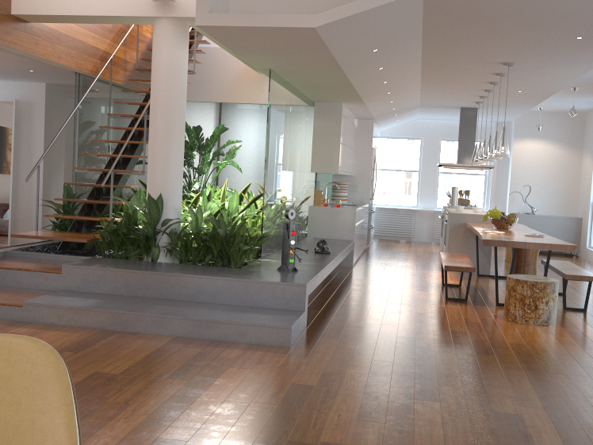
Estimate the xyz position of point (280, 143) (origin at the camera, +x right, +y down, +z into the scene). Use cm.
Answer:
(-18, -86, 765)

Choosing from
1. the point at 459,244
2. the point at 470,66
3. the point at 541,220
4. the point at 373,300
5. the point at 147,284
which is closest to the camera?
the point at 147,284

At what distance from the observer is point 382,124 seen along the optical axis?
43.6ft

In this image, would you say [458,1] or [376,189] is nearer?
[458,1]

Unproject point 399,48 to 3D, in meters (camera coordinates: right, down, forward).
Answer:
(0.97, -1.62, 6.57)

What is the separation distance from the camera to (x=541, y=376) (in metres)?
4.61

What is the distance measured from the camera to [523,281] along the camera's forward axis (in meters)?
6.33

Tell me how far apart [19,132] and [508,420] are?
850 centimetres

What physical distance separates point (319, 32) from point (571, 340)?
321 cm

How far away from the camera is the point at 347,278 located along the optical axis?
8.63m

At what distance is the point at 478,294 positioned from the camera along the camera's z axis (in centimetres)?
794

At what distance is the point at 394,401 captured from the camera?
3.91m

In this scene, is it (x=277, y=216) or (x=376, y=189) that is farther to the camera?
(x=376, y=189)

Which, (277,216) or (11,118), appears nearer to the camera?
(277,216)

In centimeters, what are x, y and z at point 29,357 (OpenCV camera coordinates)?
(-73, 37, 192)

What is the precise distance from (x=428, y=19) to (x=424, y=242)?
930 cm

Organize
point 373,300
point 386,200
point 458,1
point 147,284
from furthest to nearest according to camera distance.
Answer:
point 386,200 → point 373,300 → point 147,284 → point 458,1

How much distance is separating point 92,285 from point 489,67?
4.83 metres

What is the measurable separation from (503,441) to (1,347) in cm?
243

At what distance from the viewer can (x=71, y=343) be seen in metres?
4.77

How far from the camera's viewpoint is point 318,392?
4004 mm

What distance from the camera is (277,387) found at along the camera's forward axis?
4048mm

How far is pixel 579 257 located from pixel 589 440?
10.4 meters
